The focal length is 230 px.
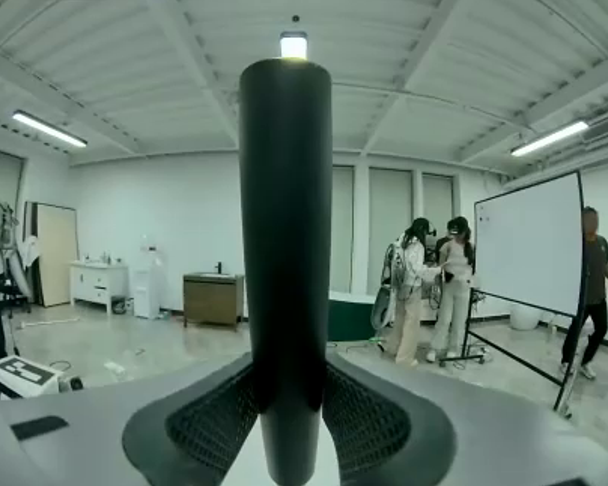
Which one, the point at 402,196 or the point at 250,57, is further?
the point at 402,196

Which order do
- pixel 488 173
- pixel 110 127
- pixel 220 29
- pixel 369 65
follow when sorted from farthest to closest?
pixel 488 173
pixel 110 127
pixel 369 65
pixel 220 29

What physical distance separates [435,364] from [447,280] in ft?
3.736

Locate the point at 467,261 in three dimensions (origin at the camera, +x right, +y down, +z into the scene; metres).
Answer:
(2.131, 0.241, 2.663)

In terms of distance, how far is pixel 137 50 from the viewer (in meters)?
1.805

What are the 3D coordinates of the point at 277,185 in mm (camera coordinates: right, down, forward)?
(-11, -24, 93)

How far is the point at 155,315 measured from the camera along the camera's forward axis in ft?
13.858

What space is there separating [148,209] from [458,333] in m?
6.009

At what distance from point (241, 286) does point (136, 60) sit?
155.35 inches

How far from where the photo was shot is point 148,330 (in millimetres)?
3548

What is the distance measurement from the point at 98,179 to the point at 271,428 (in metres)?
6.559

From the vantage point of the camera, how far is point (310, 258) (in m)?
0.098

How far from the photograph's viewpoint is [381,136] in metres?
4.083

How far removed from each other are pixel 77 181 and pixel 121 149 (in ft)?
5.381

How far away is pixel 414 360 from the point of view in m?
2.761

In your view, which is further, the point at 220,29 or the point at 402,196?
the point at 402,196

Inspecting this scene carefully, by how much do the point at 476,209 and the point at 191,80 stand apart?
4.251m

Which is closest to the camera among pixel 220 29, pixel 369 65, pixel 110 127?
pixel 220 29

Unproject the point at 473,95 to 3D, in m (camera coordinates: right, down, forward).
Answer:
(2.486, -2.099, 2.559)

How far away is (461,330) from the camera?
2704 mm

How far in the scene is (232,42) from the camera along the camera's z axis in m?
2.014

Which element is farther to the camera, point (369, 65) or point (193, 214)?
point (193, 214)

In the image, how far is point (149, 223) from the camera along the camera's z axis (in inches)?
168.44
